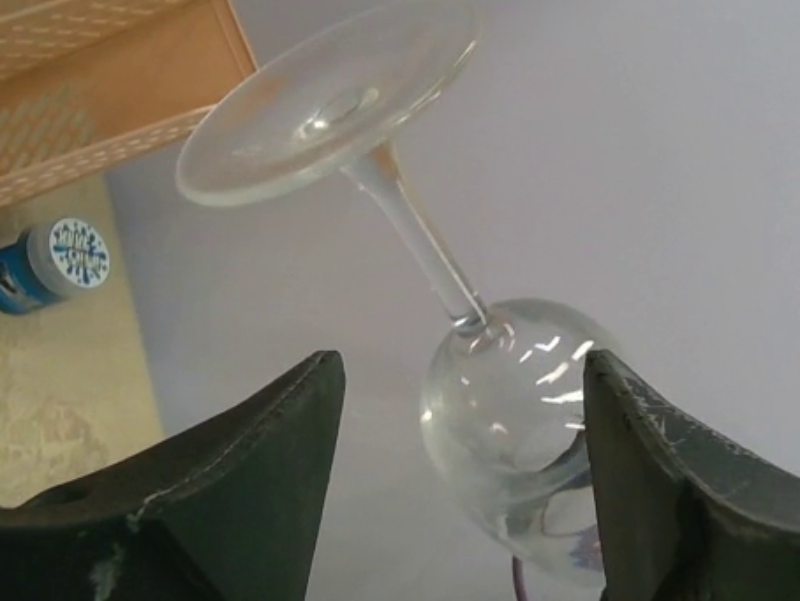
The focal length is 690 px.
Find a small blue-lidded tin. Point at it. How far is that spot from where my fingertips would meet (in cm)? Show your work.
Where the fingertips would meet: pixel (462, 366), depth ~ 14.8 cm
Small blue-lidded tin: pixel (55, 261), depth ~ 51.5 cm
Ahead = object depth - fingertip depth = 51.5 - 14.8 = 36.7 cm
Right of the fingertips ~ -32.9 cm
Down from the fingertips ~ -1.7 cm
Total distance = sqrt(ahead**2 + right**2 + down**2) = sqrt(36.7**2 + (-32.9)**2 + (-1.7)**2) = 49.3 cm
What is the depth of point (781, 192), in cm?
63.3
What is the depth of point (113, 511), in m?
0.065
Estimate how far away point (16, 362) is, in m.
0.536
